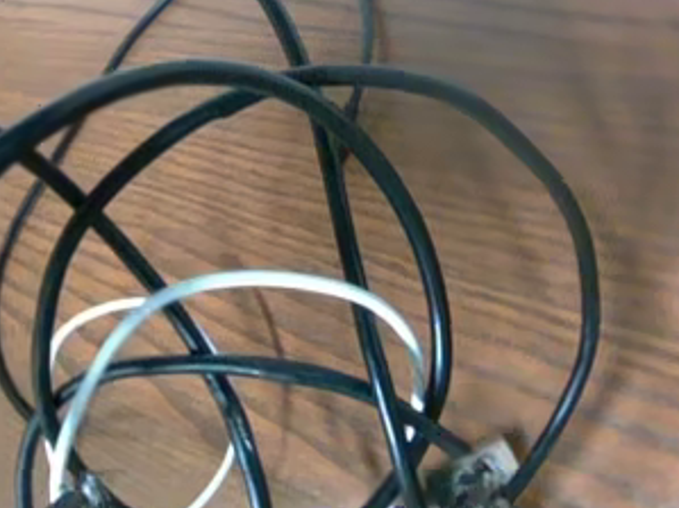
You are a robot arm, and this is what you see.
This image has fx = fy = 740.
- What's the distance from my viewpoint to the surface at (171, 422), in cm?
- Approximately 31.3 cm
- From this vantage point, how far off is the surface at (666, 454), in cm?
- Approximately 23.2 cm
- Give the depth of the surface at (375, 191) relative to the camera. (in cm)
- Approximately 30.5 cm
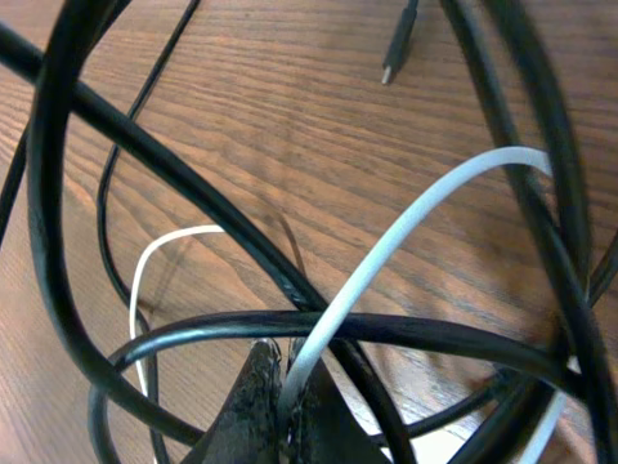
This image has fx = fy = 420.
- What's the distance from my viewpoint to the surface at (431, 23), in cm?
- Approximately 18.9 cm
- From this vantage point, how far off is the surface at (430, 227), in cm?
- Approximately 17.3 cm
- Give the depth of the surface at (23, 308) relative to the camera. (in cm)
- Approximately 32.2 cm
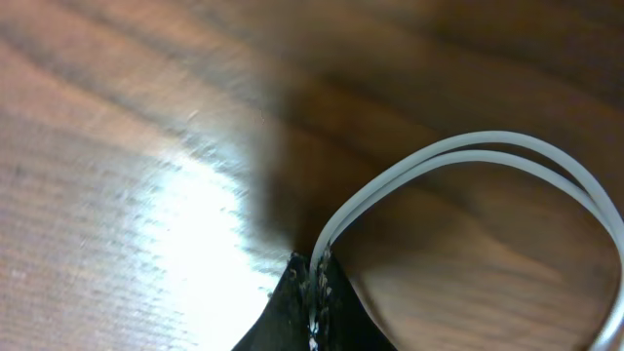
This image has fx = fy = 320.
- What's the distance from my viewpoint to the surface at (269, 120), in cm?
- Approximately 8.4 cm
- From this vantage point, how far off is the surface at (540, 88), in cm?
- Approximately 8.0 cm
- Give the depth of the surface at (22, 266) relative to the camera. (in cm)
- Approximately 10.0 cm
